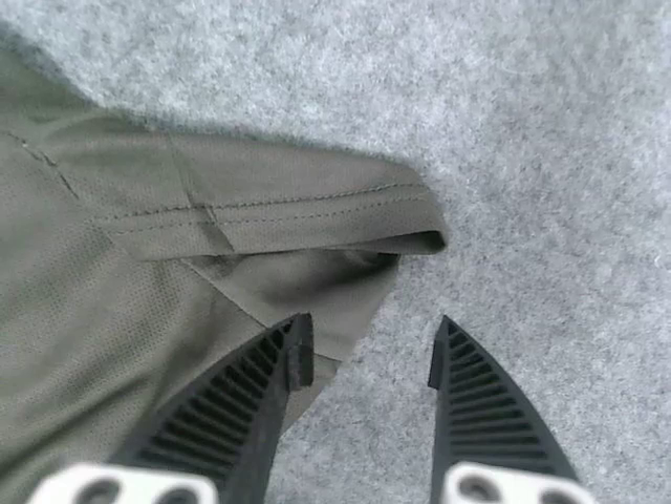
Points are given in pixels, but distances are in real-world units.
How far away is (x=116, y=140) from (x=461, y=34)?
0.120 m

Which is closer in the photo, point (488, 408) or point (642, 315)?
point (488, 408)

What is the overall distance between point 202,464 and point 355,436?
11.8 centimetres

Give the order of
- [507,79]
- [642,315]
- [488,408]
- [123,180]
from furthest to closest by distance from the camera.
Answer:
[642,315]
[507,79]
[123,180]
[488,408]

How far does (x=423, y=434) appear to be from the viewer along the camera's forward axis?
19.5cm

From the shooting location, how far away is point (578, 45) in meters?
0.175

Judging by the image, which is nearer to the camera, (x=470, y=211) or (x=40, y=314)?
(x=40, y=314)

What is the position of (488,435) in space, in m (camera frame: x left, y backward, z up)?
(-0.026, -0.088, -0.034)

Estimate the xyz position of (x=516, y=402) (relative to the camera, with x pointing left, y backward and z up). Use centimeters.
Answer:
(-3.4, -9.5, -3.0)

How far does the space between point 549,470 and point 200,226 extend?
11.6 centimetres

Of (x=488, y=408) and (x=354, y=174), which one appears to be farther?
(x=354, y=174)

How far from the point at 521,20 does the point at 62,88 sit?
0.156 metres

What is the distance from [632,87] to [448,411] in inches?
6.17

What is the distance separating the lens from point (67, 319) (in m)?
0.153

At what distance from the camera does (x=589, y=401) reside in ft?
0.679

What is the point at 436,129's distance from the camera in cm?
17.1

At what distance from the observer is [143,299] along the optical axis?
155mm

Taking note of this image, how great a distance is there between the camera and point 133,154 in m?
0.146

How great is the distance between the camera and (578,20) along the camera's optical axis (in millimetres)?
173

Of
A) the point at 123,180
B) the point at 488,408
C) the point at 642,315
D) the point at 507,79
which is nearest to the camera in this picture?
the point at 488,408

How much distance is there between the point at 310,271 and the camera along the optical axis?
16.5 centimetres

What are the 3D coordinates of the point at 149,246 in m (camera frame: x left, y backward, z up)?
(0.063, -0.150, 0.002)

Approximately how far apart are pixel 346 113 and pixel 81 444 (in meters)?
0.145
